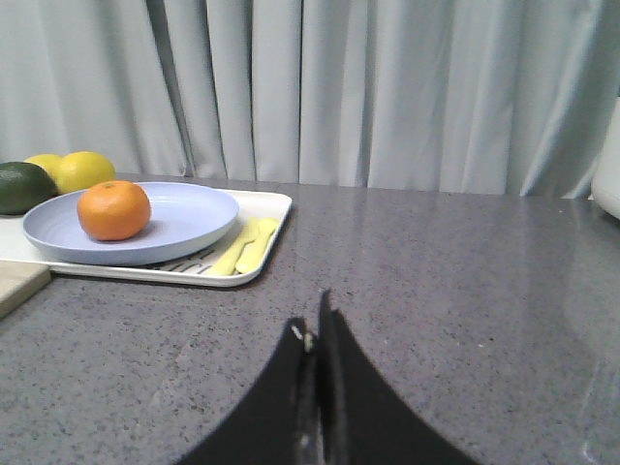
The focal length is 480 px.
Quick sanity check: point (163,369) more than 71 cm out from the camera? Yes or no?
Answer: no
Estimate the distance from the camera to point (365,250). [centimetres]
Answer: approximately 53.9 cm
What's the depth to point (504,161) in centimetres?
Answer: approximately 72.4 cm
Checking: how far is point (342,46) from my camera right now in centimetres?
Answer: approximately 70.3 cm
What's the spatial distance between point (365,250) and point (163,369) in centimetres?
Answer: approximately 27.1 cm
How far off is point (262,24) from whoever took this picture in centimetres?
Answer: approximately 70.8 cm
camera to point (218,37) distance pls
[centimetres]
Answer: approximately 71.9 cm
Along the viewing direction, how far away is point (223,121) in centimetres?
Answer: approximately 77.2 cm
